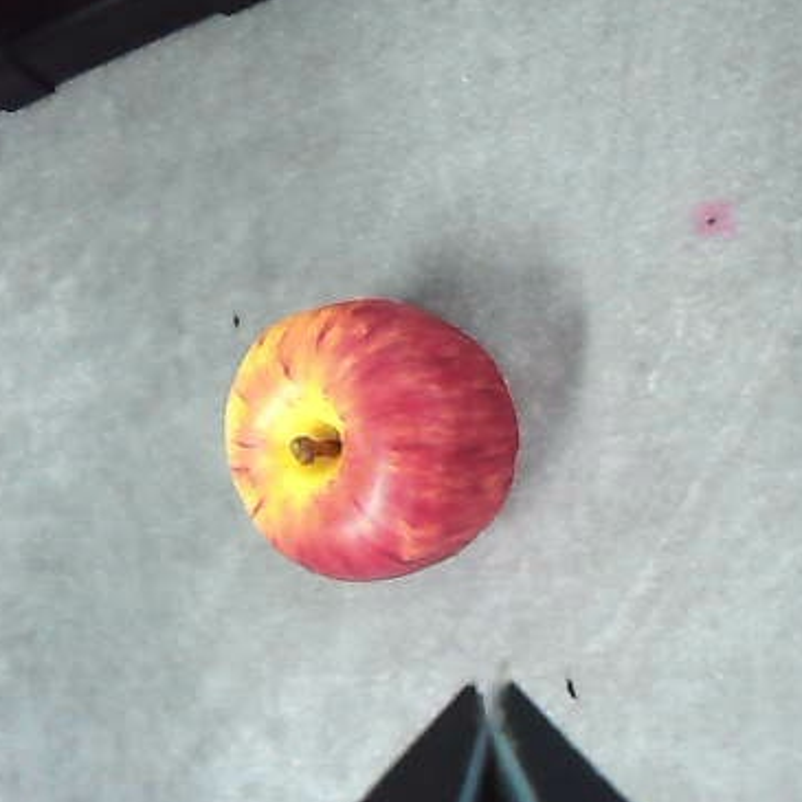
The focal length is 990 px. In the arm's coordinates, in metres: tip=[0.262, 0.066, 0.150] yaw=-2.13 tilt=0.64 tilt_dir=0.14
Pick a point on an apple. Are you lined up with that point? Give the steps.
Apple: pixel (372, 440)
Where the gripper would land if it went straight down: (724, 666)
Error right in the picture: about -0.068 m
Error up in the picture: about 0.054 m
Picture right, in the arm's axes = (cos(yaw), sin(yaw)) = (cos(-2.13), sin(-2.13)) = (-0.531, -0.848)
Picture up, in the arm's axes = (-sin(yaw), cos(yaw)) = (0.848, -0.531)
Move = error right * picture right + error up * picture up = -0.068 * (-0.531, -0.848) + 0.054 * (0.848, -0.531) = (0.082, 0.029) m
Target = tip + move = (0.262, 0.066) + (0.082, 0.029) = (0.344, 0.095) m
Length of the move = sqrt(0.082^2 + 0.029^2) = 0.087 m
Lined up (within 0.02 m)? 0.087 >= 0.02, so no
